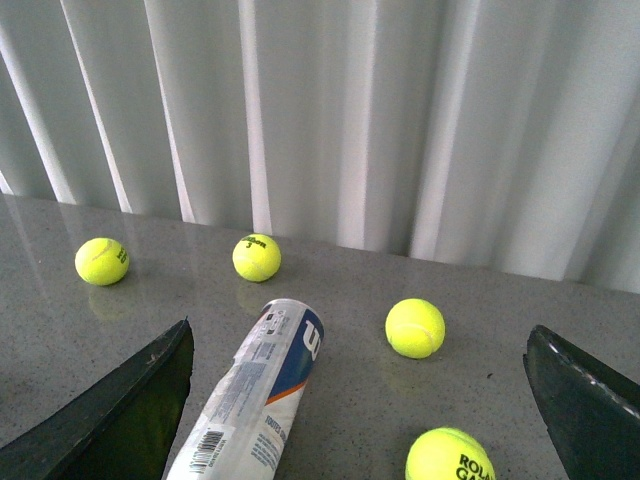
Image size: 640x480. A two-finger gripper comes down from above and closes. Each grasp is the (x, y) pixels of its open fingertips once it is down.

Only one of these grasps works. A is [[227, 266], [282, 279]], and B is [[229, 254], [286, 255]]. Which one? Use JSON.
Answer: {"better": "B", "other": "slips"}

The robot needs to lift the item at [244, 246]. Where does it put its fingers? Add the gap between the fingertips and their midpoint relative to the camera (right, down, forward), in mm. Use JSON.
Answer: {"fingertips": [[230, 254], [283, 264]], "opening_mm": 83, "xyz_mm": [-93, 20, 578]}

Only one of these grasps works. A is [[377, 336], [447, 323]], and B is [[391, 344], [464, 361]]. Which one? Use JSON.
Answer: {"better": "A", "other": "slips"}

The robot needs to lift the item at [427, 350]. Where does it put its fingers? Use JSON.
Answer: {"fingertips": [[377, 333], [449, 327]]}

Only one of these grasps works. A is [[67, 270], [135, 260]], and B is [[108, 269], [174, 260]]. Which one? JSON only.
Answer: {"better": "A", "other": "finger_hits_object"}

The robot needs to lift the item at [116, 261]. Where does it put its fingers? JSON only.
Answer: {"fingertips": [[69, 269], [135, 258]]}

